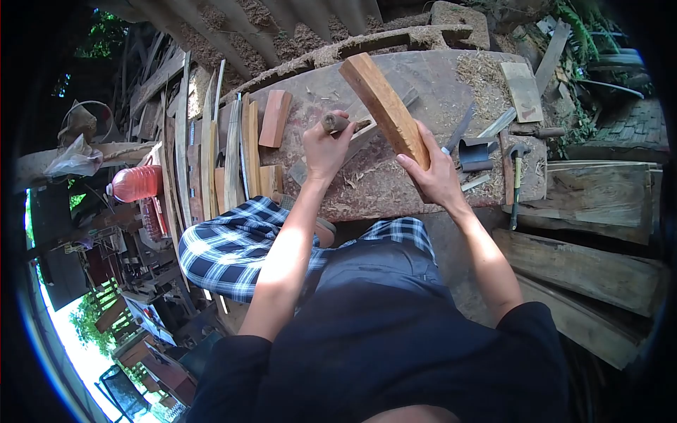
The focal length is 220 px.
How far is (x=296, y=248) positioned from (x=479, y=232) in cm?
29.2

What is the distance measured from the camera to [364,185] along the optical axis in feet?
2.011

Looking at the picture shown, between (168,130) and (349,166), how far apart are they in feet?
2.890

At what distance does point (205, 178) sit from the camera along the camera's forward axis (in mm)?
693

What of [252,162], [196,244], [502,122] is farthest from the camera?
[252,162]

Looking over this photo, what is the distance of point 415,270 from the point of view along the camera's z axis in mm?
355

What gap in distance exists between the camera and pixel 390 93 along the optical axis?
309 mm

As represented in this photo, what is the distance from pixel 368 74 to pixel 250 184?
1.706 ft

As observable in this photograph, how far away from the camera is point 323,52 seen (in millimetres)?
571

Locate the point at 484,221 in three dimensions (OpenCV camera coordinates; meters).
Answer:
(0.842, 0.047, 1.121)

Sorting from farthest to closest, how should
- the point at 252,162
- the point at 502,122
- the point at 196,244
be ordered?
the point at 252,162, the point at 502,122, the point at 196,244

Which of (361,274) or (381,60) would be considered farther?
(381,60)

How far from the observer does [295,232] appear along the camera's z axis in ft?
1.088

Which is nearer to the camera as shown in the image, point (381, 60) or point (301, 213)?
point (301, 213)

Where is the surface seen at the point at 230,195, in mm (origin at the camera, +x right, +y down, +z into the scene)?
(-383, -62, 653)

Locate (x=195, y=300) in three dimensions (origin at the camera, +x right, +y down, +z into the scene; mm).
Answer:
(-1444, 843, 1602)

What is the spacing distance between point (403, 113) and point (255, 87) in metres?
0.657

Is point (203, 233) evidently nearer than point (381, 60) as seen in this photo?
Yes

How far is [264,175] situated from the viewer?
0.634m

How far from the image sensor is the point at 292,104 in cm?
59.4

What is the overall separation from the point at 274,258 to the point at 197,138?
2.375 ft

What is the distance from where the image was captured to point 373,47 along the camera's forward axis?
0.592 metres

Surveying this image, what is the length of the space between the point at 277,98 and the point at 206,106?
33.9 cm
